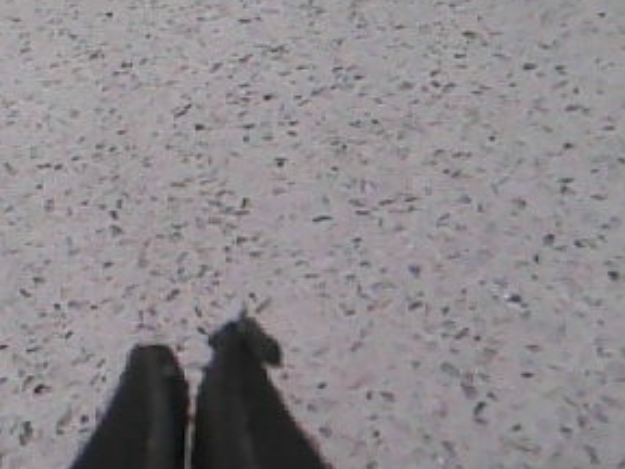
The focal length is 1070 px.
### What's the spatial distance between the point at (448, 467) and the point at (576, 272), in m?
0.045

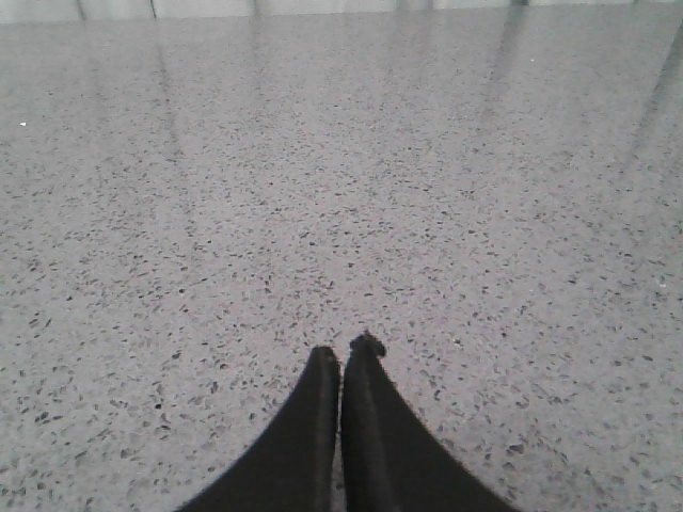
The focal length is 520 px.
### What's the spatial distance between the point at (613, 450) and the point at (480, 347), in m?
0.047

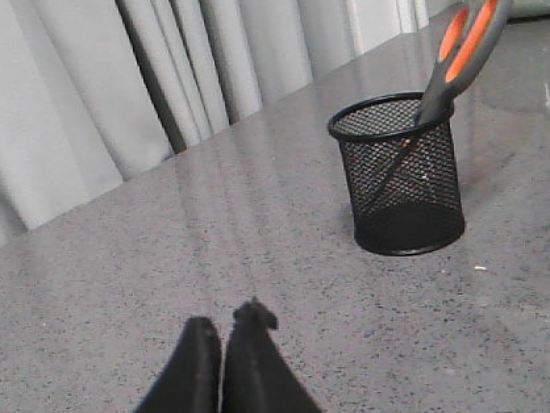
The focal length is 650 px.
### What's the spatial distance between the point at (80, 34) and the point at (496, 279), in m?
0.530

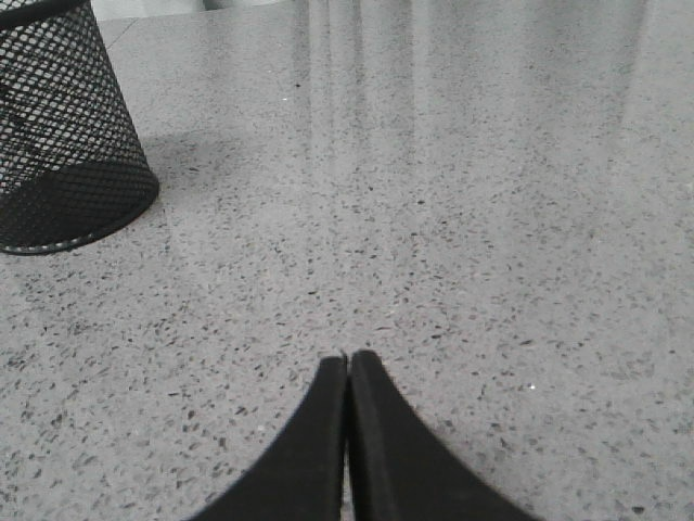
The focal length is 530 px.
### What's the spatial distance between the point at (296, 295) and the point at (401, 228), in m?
0.058

